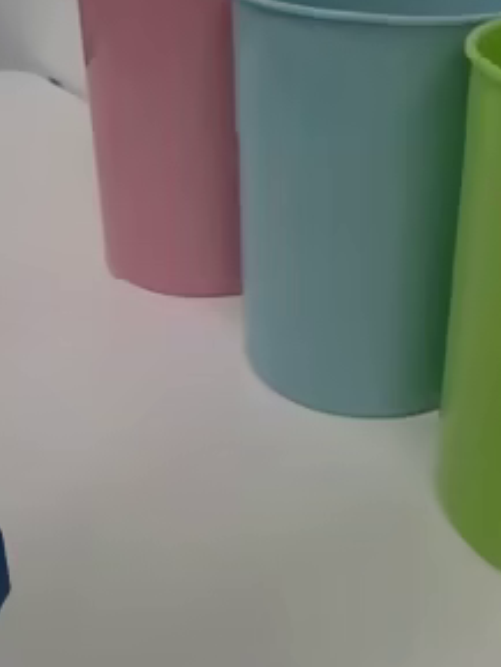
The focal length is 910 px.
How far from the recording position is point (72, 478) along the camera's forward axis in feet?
1.53

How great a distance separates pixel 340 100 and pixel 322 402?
0.576ft

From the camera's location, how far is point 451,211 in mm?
441

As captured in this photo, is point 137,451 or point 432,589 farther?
point 137,451

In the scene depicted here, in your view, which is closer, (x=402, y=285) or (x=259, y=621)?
(x=259, y=621)

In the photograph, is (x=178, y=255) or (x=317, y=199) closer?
(x=317, y=199)

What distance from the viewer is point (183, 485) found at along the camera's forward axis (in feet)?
1.52

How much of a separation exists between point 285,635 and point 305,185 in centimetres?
20.9

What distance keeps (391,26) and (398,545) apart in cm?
23.6

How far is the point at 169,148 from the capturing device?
0.57m

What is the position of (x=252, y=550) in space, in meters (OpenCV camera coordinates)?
(0.002, 0.098, 0.422)

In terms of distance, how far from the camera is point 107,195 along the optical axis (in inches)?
24.52

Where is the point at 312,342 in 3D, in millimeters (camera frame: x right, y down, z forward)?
(35, 4, 494)

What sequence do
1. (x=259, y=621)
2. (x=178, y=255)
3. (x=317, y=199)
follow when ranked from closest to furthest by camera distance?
(x=259, y=621) < (x=317, y=199) < (x=178, y=255)

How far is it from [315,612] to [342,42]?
248mm

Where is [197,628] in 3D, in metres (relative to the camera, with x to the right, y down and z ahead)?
(-0.021, 0.122, 0.385)

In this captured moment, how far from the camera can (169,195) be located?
0.58 meters

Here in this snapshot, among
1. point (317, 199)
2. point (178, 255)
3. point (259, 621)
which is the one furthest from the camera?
point (178, 255)

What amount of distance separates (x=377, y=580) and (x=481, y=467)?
68mm

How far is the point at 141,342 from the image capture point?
22.65 inches

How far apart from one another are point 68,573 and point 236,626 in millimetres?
81

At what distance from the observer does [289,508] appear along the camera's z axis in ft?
1.46

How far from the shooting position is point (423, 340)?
0.48 m
